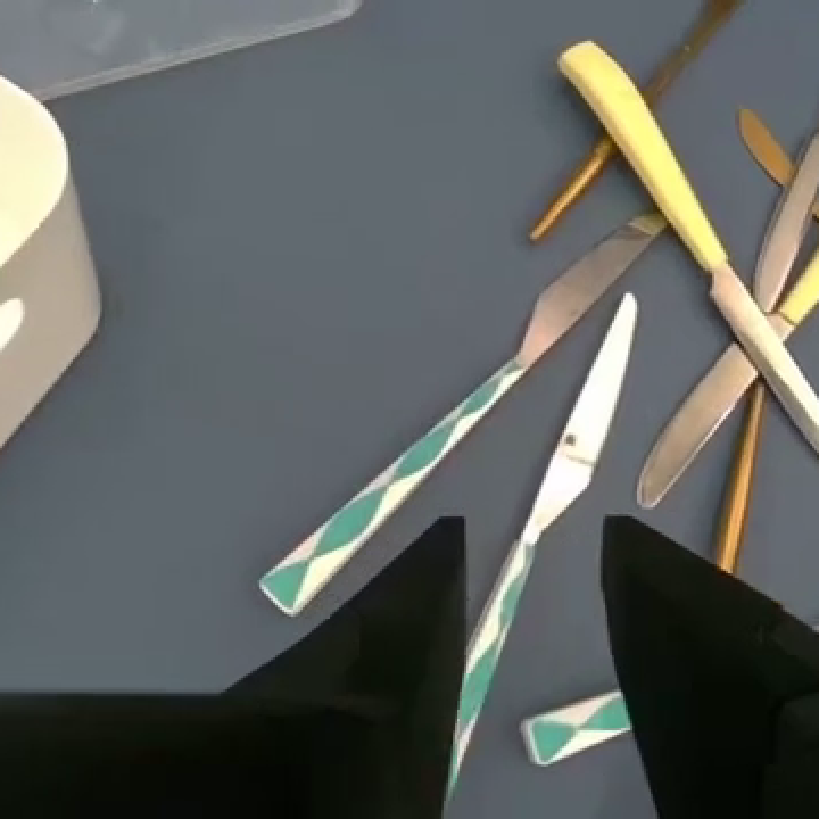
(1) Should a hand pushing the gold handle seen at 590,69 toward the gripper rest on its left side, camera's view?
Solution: No
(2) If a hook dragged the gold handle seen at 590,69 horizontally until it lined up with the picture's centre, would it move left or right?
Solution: Left
